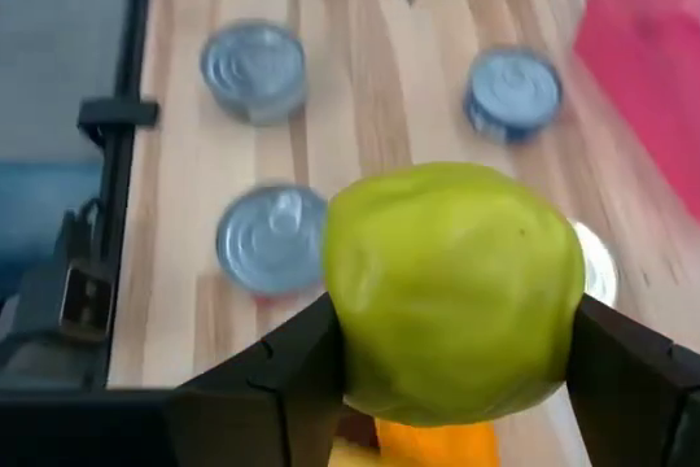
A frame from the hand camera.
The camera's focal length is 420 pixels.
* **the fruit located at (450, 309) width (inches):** 2
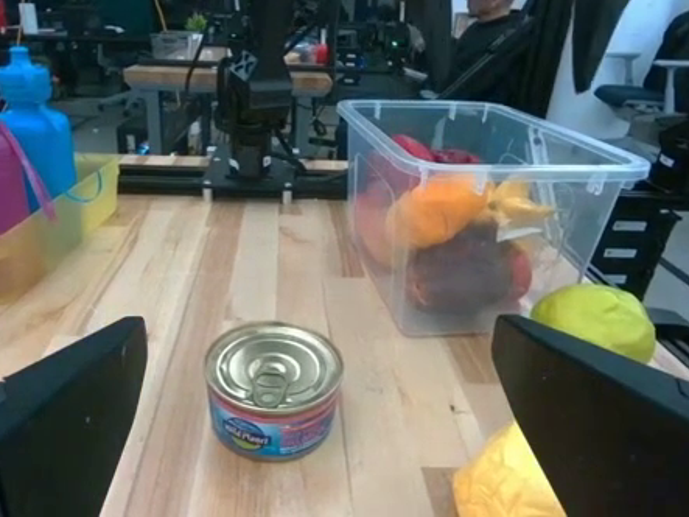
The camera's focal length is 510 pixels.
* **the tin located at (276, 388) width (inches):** 3
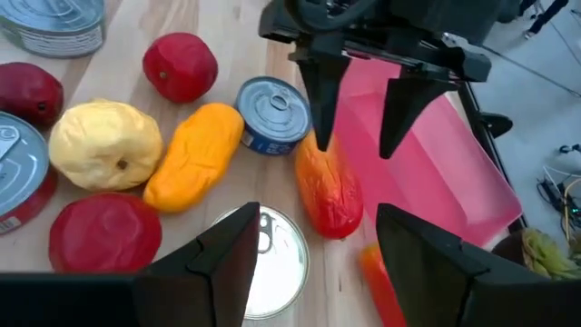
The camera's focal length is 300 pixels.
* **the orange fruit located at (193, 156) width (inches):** 2
